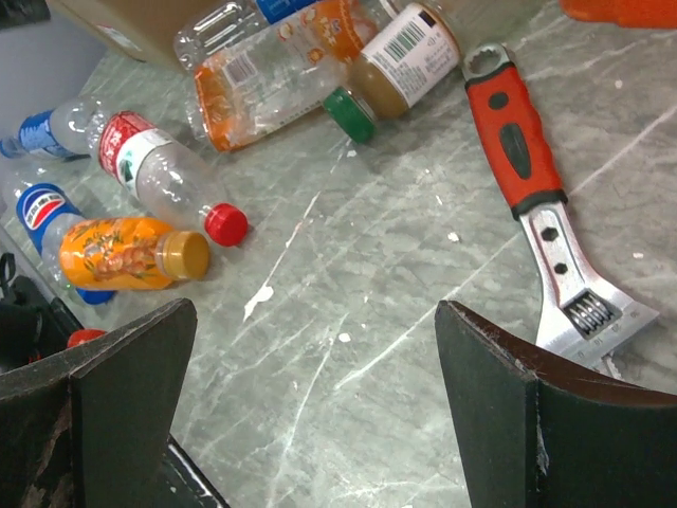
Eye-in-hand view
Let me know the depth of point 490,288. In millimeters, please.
266mm
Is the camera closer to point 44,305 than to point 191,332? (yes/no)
No
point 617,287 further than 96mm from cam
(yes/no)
Yes
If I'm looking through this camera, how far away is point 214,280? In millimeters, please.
381mm
